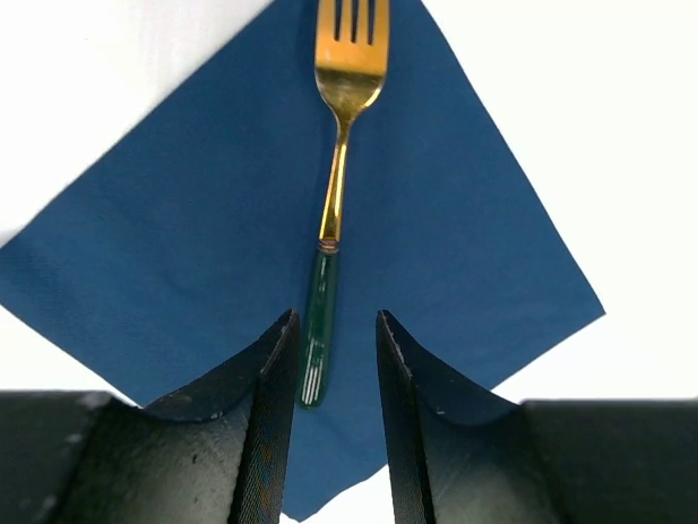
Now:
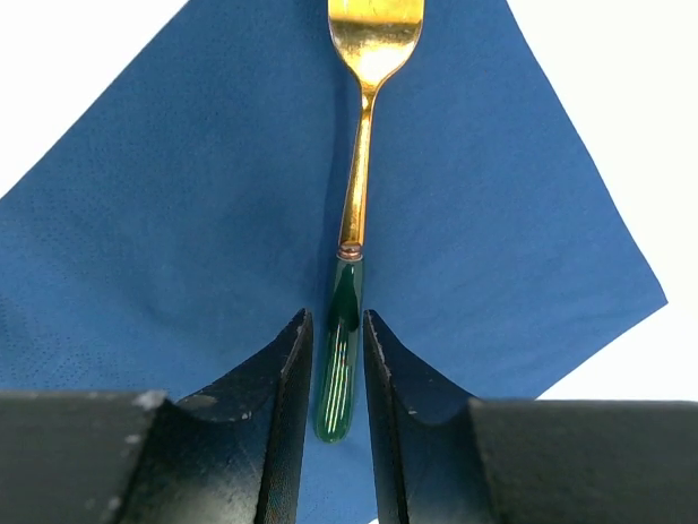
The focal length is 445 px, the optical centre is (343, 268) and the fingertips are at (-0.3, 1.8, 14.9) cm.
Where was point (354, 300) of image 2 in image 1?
[331, 285]
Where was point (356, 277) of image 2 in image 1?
[333, 267]
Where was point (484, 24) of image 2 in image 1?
[440, 76]
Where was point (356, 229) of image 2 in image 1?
[334, 227]
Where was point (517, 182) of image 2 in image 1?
[469, 200]
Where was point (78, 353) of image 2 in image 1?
[110, 313]
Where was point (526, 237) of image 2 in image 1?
[477, 246]
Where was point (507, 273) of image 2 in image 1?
[462, 275]
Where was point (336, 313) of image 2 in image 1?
[314, 295]
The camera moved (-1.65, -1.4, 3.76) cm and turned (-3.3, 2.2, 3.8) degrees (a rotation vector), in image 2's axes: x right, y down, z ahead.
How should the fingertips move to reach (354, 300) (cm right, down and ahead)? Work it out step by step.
In image 1: (331, 285)
Lens distortion: small
Corrected for the turn = (331, 285) rotated by (3.3, -2.2, -3.8) degrees = (314, 261)
Shift in x = 314 − 354 = -40 px
Pixels from centre = 314 − 343 = -29 px
Depth = (focal length × move right − pixels from centre × move ahead) ÷ shift = (445 × (-1.65) − (-29) × 3.76) ÷ (-40) = (-734.25 − (-109.04)) ÷ (-40) = -625.21 ÷ (-40) = 15.6 cm
Right of the camera = (x − centre x) × depth ÷ focal length = (354 − 343) × 15.6 ÷ 445 = 0.4 cm
Down from the camera = (y − centre y) × depth ÷ focal length = (300 − 268) × 15.6 ÷ 445 = 1.1 cm
From the fingertips = (right, down, depth) − fingertips = (0.4, 1.1, 15.6) − (-0.3, 1.8, 14.9) = (0.7, -0.7, 0.7) cm
Between the fingers? maybe
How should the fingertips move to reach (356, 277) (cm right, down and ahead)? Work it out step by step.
In image 1: (333, 267)
Lens distortion: small
Corrected for the turn = (333, 267) rotated by (3.3, -2.2, -3.8) degrees = (315, 243)
Shift in x = 315 − 356 = -41 px
Pixels from centre = 315 − 343 = -28 px
Depth = (focal length × move right − pixels from centre × move ahead) ÷ shift = (445 × (-1.65) − (-28) × 3.76) ÷ (-41) = (-734.25 − (-105.28)) ÷ (-41) = -628.97 ÷ (-41) = 15.3 cm
Right of the camera = (x − centre x) × depth ÷ focal length = (356 − 343) × 15.3 ÷ 445 = 0.4 cm
Down from the camera = (y − centre y) × depth ÷ focal length = (277 − 268) × 15.3 ÷ 445 = 0.3 cm
From the fingertips = (right, down, depth) − fingertips = (0.4, 0.3, 15.3) − (-0.3, 1.8, 14.9) = (0.7, -1.5, 0.4) cm
Between the fingers? maybe
